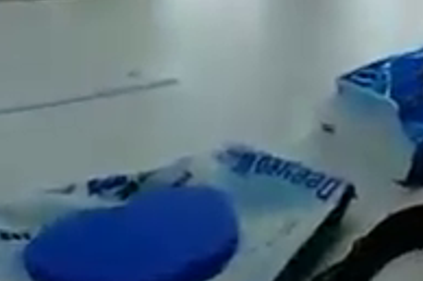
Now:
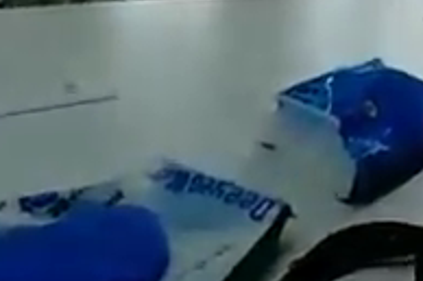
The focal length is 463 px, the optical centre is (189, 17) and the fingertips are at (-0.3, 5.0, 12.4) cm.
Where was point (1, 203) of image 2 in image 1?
[70, 186]
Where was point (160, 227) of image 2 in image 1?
[229, 206]
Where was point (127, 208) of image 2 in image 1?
[196, 188]
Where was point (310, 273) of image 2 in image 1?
[373, 251]
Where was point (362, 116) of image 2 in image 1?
[420, 101]
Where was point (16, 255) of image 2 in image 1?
[88, 236]
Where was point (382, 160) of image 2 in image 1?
out of view
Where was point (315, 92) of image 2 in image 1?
[373, 77]
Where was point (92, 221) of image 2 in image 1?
[162, 201]
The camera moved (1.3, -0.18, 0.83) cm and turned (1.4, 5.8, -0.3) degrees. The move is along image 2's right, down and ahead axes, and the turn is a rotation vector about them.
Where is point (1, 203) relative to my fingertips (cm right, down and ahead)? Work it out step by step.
In image 1: (70, 186)
Lens distortion: too large to triangulate
Depth by eye ≈ 23.5 cm
Right of the camera ≈ -10.9 cm
Down from the camera ≈ 10.7 cm
From the fingertips = (right, down, depth) − fingertips = (-10.9, 10.7, 23.5) − (-0.3, 5.0, 12.4) = (-10.6, 5.7, 11.1) cm
Between the fingers? no
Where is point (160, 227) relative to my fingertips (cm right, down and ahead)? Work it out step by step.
In image 1: (229, 206)
Lens distortion: too large to triangulate
Depth by eye ≈ 22.4 cm
Right of the camera ≈ -1.5 cm
Down from the camera ≈ 11.0 cm
From the fingertips = (right, down, depth) − fingertips = (-1.5, 11.0, 22.4) − (-0.3, 5.0, 12.4) = (-1.2, 6.0, 10.0) cm
Between the fingers? no
